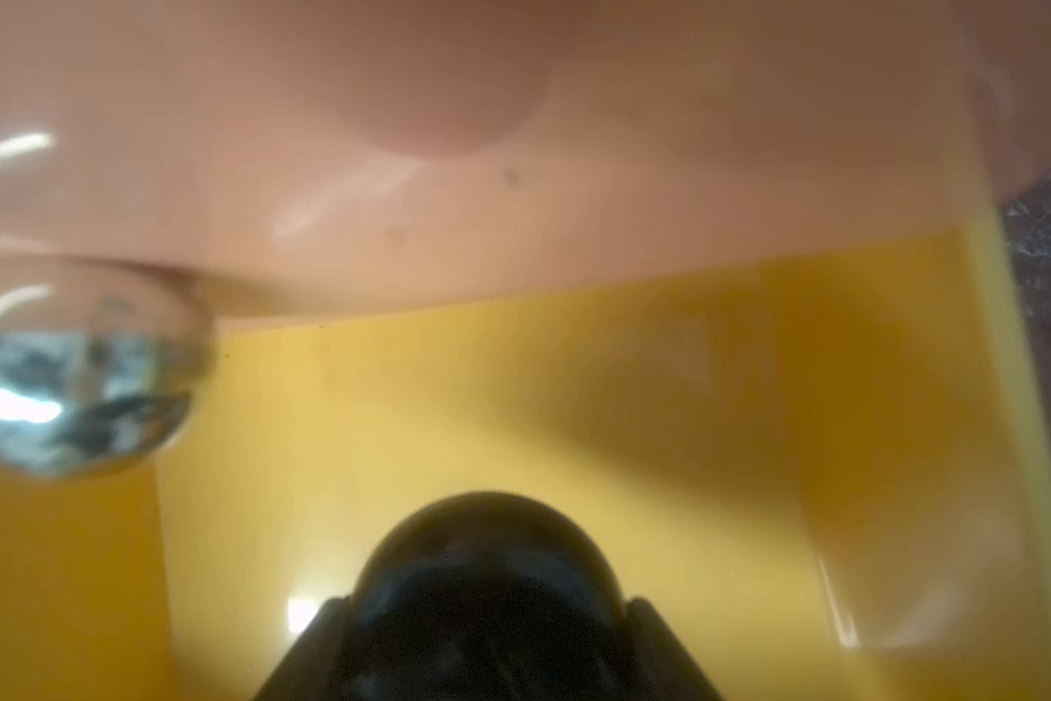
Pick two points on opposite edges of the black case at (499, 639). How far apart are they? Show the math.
Real size ≈ 4.2 cm
Opposite edges: (349, 644), (623, 636)
Size in the image = √((623 − 349)² + (644 − 636)²) = 274 px
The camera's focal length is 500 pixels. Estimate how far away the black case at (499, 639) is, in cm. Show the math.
Depth = focal length × real size ÷ size in the image = 500 × 4.2 ÷ 274 = 7.7 cm
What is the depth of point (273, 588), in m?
0.165
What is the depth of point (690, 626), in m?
0.144
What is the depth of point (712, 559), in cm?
14.4
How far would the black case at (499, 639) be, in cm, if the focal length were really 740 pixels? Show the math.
Depth = focal length × real size ÷ size in the image = 740 × 4.2 ÷ 274 = 11.3 cm
